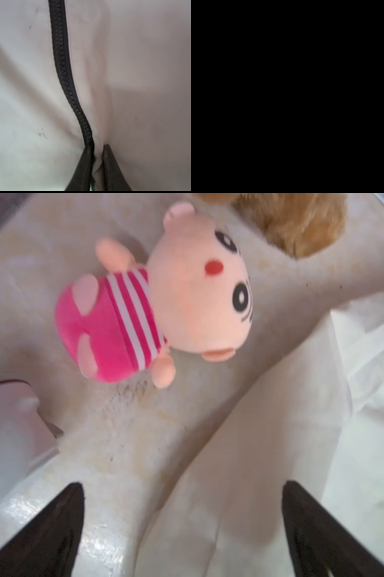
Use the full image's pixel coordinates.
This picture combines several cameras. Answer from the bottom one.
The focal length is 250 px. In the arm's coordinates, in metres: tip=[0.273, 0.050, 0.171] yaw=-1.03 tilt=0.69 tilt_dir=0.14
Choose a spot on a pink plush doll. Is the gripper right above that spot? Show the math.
Pink plush doll: at (150, 306)
Spot straight below the gripper: (133, 435)
Error right in the picture ≈ 0.002 m
Error up in the picture ≈ 0.103 m
Picture right, in the arm's axes = (cos(yaw), sin(yaw)) = (cos(-1.03), sin(-1.03)) = (0.515, -0.857)
Picture up, in the arm's axes = (-sin(yaw), cos(yaw)) = (0.857, 0.515)
Move = error right × picture right + error up × picture up = 0.002 × (0.515, -0.857) + 0.103 × (0.857, 0.515) = (0.089, 0.051) m
Goal = tip + move = (0.273, 0.050) + (0.089, 0.051) = (0.362, 0.101) m
Length of the move = √(0.089² + 0.051²) = 0.103 m
Lined up (within 0.02 m)? 0.103 ≥ 0.02, so no
